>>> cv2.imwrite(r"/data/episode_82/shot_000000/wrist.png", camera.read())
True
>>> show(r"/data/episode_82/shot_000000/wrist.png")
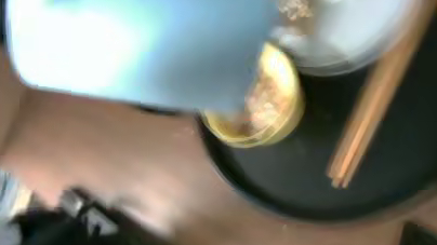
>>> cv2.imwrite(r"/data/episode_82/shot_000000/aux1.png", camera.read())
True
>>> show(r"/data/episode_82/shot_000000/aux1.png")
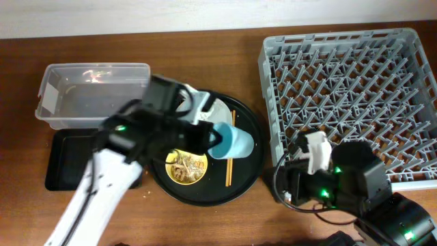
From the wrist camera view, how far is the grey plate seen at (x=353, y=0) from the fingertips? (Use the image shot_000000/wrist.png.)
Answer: 14.8 in
